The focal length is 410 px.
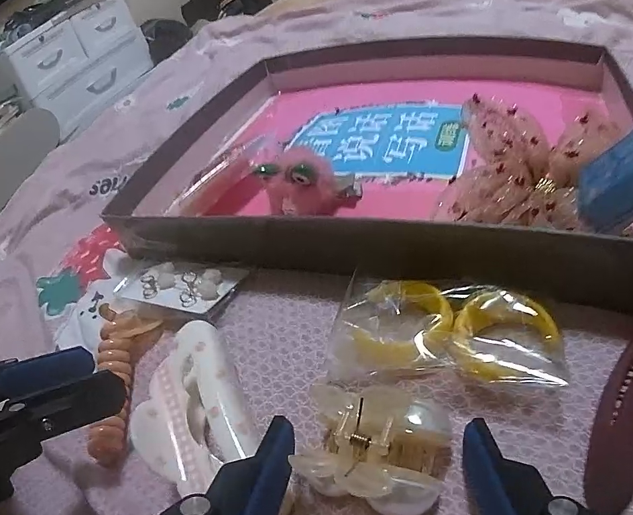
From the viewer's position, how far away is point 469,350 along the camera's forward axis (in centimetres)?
12.2

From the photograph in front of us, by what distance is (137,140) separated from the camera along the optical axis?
16.27 inches

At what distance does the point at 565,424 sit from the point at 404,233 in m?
0.09

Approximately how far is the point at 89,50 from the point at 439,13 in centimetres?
132.2

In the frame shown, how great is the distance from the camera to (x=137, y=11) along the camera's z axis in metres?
1.70

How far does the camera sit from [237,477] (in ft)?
0.28

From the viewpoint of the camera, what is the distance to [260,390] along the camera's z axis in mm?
151

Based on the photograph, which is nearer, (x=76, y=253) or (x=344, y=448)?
(x=344, y=448)

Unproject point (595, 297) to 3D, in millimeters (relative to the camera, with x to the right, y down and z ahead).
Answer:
(103, 11, 128)

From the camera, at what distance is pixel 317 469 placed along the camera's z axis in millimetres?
107

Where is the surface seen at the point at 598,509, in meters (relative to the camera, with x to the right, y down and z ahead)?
(0.079, 0.070, 0.080)

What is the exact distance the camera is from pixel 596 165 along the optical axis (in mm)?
137

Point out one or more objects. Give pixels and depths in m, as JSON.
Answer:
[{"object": "blue case", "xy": [627, 178], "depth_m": 0.115}]

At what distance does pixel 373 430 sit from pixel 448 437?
0.073ft

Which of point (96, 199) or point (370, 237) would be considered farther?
point (96, 199)

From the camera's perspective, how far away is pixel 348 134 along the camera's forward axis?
0.894 ft

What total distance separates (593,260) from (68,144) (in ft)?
2.22

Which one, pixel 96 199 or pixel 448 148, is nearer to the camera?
pixel 448 148
